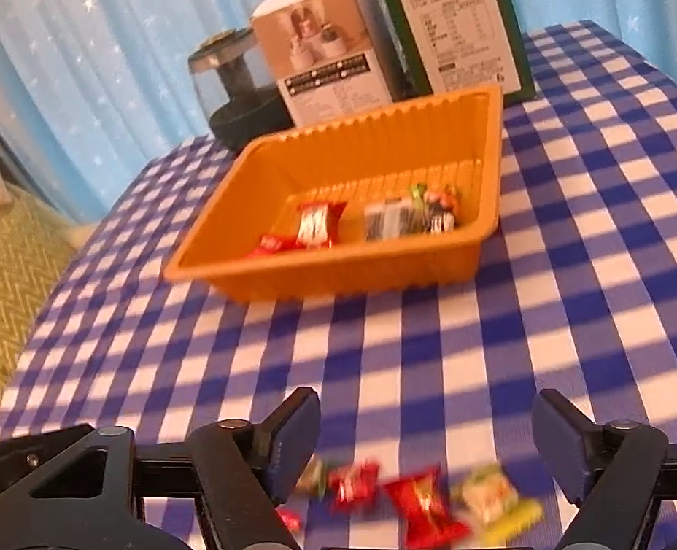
**Which one is more distant from the lens: point (152, 460) or the red candy @ (426, 506)?
1) point (152, 460)
2) the red candy @ (426, 506)**
2)

**Which is the far one, point (513, 80) or point (591, 527)?
1) point (513, 80)
2) point (591, 527)**
1)

**Camera-to-smaller red packet @ (353, 484) range?
1) 27.5 centimetres
2) 14.2 centimetres
3) 7.3 centimetres**
1)

**Are the camera and point (551, 187) less than 20 centimetres apart?
1) No
2) Yes**
1)

**Point (391, 339) is how far from the camera?
1) 37.5 centimetres
2) 66.0 centimetres**
1)

**Along the viewing direction, how far away is point (533, 240)?
1) 38.8 centimetres
2) 25.0 centimetres**
1)

**Point (451, 133) is how far from the camera?
1) 97.0 centimetres
2) 48.7 centimetres
3) 24.4 centimetres
4) 12.3 centimetres**
2)

